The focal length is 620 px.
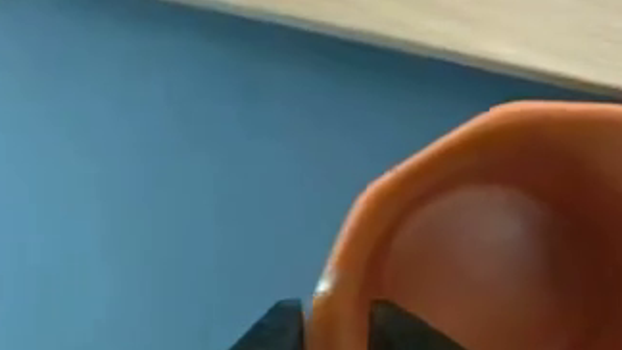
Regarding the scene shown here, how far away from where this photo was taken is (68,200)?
0.212 m

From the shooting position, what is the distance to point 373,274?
0.115 metres

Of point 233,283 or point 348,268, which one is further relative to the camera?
point 233,283

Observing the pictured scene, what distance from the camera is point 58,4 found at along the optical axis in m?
0.216

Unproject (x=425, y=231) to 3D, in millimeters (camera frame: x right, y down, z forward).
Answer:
(25, 13, 138)

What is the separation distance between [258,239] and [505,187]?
0.296 feet

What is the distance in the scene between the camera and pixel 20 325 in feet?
0.692

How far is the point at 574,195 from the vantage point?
13.0 centimetres

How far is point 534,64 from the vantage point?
0.153 metres

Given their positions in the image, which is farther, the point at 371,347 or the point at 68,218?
the point at 68,218

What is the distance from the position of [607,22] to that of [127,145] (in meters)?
0.147

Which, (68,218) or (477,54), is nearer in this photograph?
(477,54)

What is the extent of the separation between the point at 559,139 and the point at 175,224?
0.133 meters

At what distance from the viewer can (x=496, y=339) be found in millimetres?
142

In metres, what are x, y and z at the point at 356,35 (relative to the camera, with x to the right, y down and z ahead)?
(0.011, -0.035, 0.163)

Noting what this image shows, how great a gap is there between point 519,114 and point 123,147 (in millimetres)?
146

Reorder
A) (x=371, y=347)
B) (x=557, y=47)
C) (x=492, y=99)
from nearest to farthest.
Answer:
(x=371, y=347)
(x=557, y=47)
(x=492, y=99)

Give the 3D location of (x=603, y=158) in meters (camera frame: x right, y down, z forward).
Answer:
(0.052, -0.003, 0.113)

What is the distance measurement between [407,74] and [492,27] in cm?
4.6

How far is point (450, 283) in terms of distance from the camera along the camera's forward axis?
140 millimetres

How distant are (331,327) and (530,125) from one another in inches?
1.82

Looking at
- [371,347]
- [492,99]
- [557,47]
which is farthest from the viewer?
[492,99]

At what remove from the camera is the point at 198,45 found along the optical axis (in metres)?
0.209
